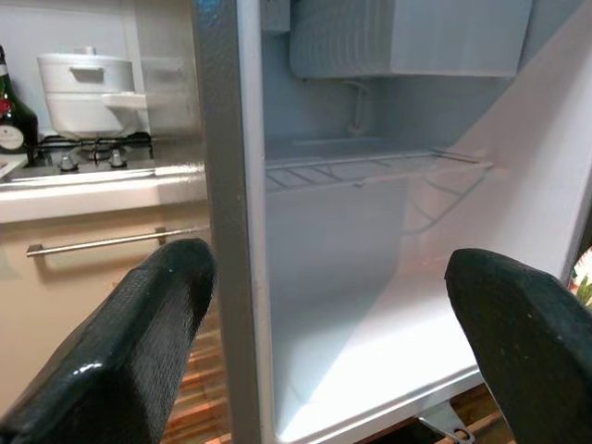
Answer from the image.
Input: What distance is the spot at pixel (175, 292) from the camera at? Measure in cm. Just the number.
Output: 7.3
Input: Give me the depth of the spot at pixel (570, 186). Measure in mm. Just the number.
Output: 384
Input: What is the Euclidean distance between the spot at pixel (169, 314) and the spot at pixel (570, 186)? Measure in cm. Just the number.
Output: 44.2
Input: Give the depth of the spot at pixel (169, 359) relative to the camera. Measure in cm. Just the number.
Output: 7.2
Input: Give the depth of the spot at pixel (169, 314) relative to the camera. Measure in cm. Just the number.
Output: 7.0
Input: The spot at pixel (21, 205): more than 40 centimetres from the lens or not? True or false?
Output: true
